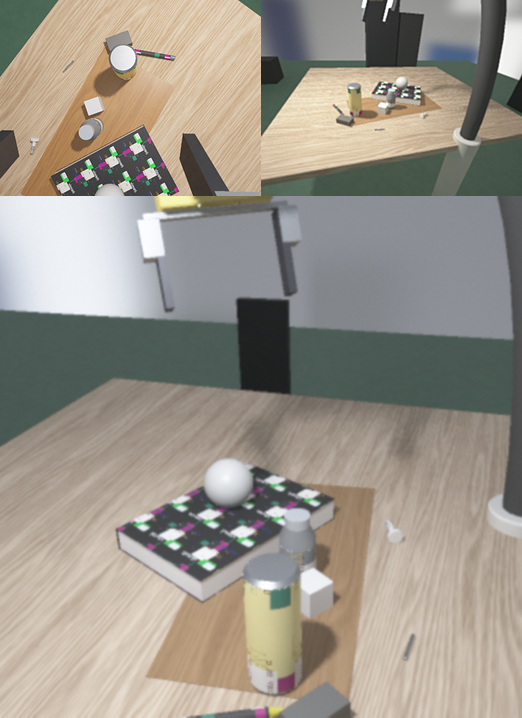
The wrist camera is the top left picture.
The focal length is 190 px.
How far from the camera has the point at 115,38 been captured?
0.455m

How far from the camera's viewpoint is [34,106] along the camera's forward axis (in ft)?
1.573

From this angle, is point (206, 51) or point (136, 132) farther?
point (206, 51)

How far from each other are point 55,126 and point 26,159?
11.1 centimetres

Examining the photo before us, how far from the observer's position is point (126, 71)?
13.57 inches

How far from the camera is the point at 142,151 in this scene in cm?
44.1

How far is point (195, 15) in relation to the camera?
47.5 centimetres

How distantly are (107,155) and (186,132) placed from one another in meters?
0.200

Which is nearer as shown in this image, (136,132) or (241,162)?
(136,132)

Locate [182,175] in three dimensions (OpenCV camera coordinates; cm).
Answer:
(12.9, 19.1, 47.2)

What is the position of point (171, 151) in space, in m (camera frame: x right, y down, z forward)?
(0.102, 0.132, 0.473)

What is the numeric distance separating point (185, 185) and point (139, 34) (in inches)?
15.41

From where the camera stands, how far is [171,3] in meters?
0.476

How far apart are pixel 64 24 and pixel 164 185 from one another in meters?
0.461

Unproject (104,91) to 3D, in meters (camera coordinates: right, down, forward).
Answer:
(-0.066, -0.016, 0.476)

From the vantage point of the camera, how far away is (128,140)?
0.442 m

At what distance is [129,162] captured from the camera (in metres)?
0.441

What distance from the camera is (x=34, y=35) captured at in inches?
18.93

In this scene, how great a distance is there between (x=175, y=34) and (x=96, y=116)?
0.285 meters

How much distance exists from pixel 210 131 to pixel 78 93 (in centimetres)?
34.0
